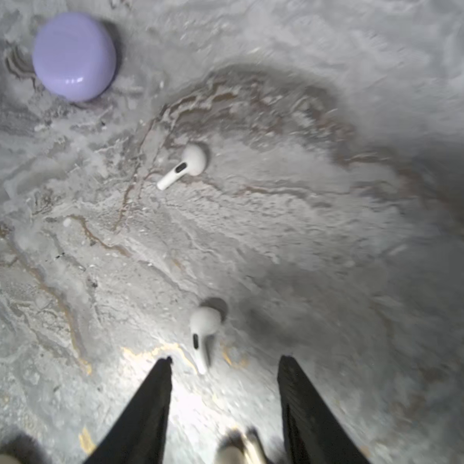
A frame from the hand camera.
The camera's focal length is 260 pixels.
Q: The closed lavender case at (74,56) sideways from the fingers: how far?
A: I'd say 8.6 centimeters left.
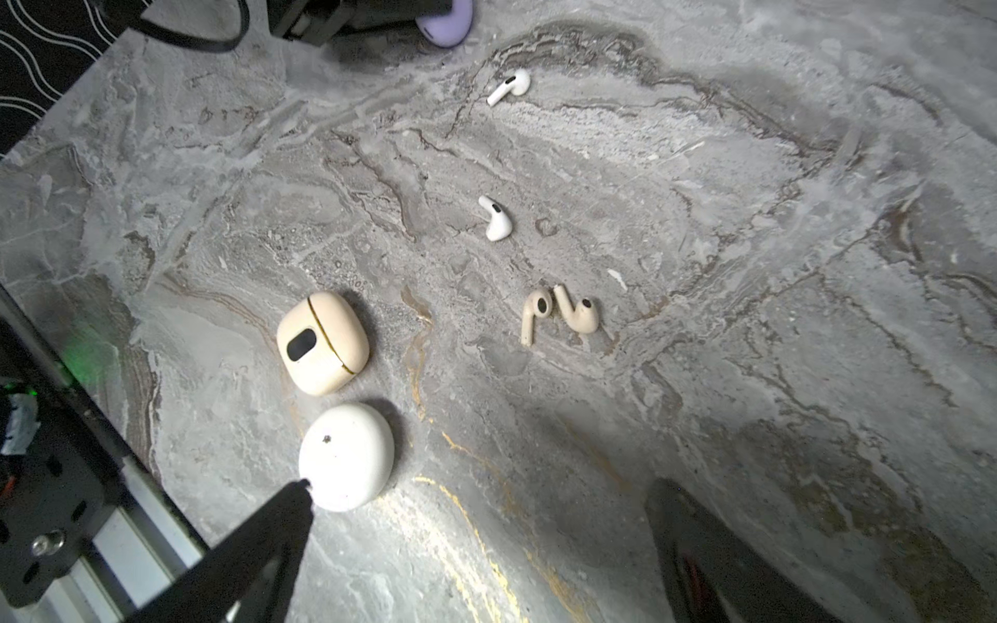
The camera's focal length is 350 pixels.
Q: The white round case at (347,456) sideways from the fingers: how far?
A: I'd say 6.4 centimeters left.
